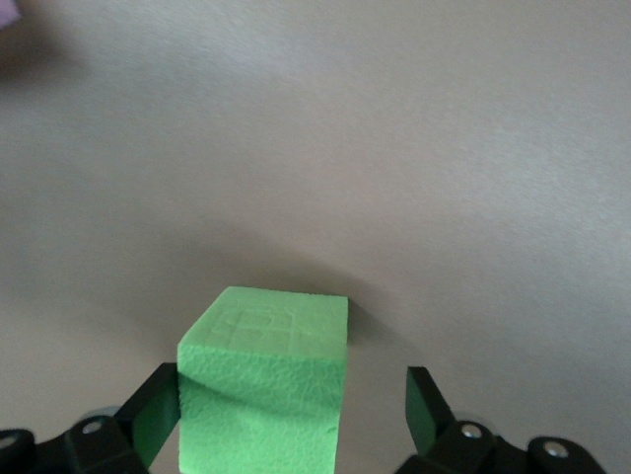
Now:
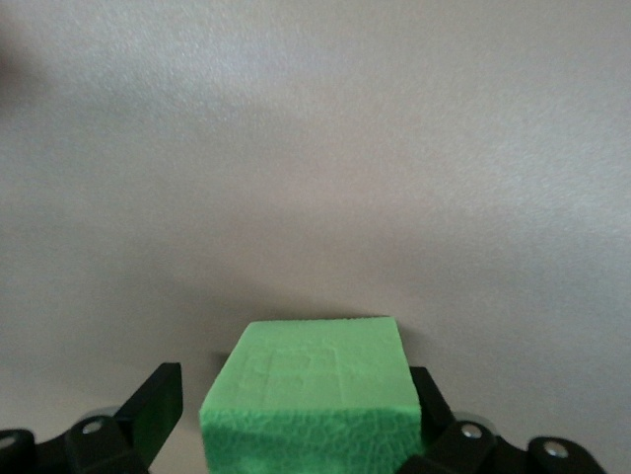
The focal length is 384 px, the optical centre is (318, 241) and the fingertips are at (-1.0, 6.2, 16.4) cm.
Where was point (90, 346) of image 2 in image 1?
[96, 295]
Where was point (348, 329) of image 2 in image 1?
[308, 301]
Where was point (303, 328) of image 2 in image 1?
[271, 296]
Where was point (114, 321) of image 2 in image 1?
[120, 276]
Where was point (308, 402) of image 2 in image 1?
[262, 348]
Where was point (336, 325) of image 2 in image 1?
[299, 297]
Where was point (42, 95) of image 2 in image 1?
[81, 78]
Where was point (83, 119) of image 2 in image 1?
[113, 101]
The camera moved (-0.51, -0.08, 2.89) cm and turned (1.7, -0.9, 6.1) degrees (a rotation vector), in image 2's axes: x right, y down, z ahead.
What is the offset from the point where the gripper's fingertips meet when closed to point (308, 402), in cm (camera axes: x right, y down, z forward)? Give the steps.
Same point in image 1: (262, 348)
Lens distortion: small
With the camera's turn undone = (262, 348) rotated by (-1.7, 0.9, -6.1) degrees = (280, 365)
Shift in y = 365 - 402 = -37 px
Pixels from centre = 365 - 241 = 124 px
Depth = (focal length × move down - pixels from centre × move ahead) / shift = (384 × (-0.08) - 124 × 2.89) / (-37) = (-30.72 - 358.36) / (-37) = -389.08 / (-37) = 10.5 cm
Right of the camera = (x - centre x) × depth / focal length = (308 - 318) × 10.5 / 384 = -0.3 cm
Down from the camera = (y - centre y) × depth / focal length = (402 - 241) × 10.5 / 384 = 4.4 cm
Offset = (right, down, depth) - fingertips = (-0.3, 4.4, 10.5) - (-1.0, 6.2, 16.4) = (0.7, -1.8, -5.9) cm
Between the fingers? no
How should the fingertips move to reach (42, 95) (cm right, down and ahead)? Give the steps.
Same point in image 1: (81, 78)
Lens distortion: small
With the camera's turn undone = (81, 78) rotated by (-1.7, 0.9, -6.1) degrees = (77, 118)
Shift in x = 77 - 42 = 35 px
Pixels from centre = 77 - 318 = -241 px
Depth = (focal length × move right - pixels from centre × move ahead) / shift = (384 × (-0.51) - (-241) × 2.89) / 35 = (-195.84 - (-696.49)) / 35 = 500.65 / 35 = 14.3 cm
Right of the camera = (x - centre x) × depth / focal length = (42 - 318) × 14.3 / 384 = -10.3 cm
Down from the camera = (y - centre y) × depth / focal length = (95 - 241) × 14.3 / 384 = -5.4 cm
Offset = (right, down, depth) - fingertips = (-10.3, -5.4, 14.3) - (-1.0, 6.2, 16.4) = (-9.3, -11.6, -2.1) cm
Between the fingers? no
